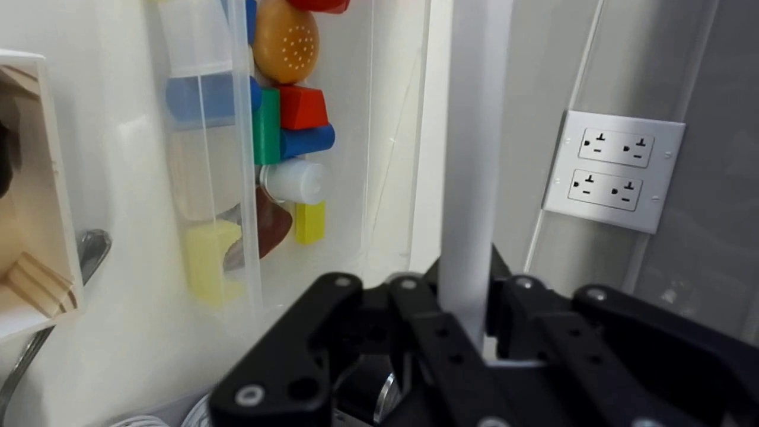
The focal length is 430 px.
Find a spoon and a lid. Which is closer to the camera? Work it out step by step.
Spoon: at (94, 248), depth ≈ 29.0 cm
Lid: at (474, 149), depth ≈ 11.4 cm
Compare the depths: 11.4 < 29.0
Answer: lid
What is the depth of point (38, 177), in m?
0.227
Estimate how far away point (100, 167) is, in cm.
28.3
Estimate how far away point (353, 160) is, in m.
0.494
